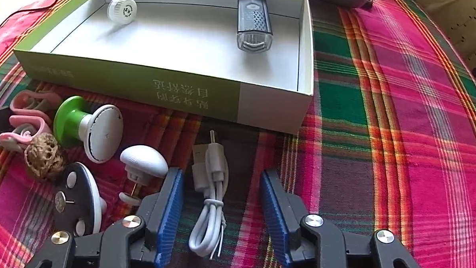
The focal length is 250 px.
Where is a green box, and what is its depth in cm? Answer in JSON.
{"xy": [182, 85], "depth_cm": 13.4}
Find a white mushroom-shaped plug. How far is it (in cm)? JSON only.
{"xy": [144, 161], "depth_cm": 11.0}
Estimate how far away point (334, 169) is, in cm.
13.0
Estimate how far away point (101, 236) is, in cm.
7.2
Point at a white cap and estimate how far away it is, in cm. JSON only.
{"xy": [122, 9], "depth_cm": 21.1}
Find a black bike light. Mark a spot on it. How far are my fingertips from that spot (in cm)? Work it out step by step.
Where the fingertips would meet: pixel (221, 180), depth ≈ 12.9 cm
Black bike light: pixel (252, 23), depth ≈ 17.9 cm
Forward = object depth − fingertip depth = 17.9 − 12.9 = 5.0 cm
Right of the fingertips ≈ 2.4 cm
Down from the fingertips ≈ -10.5 cm
Total distance = √(forward² + right² + down²) = √(5.0² + 2.4² + (-10.5)²) = 11.9 cm
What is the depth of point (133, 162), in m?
0.11
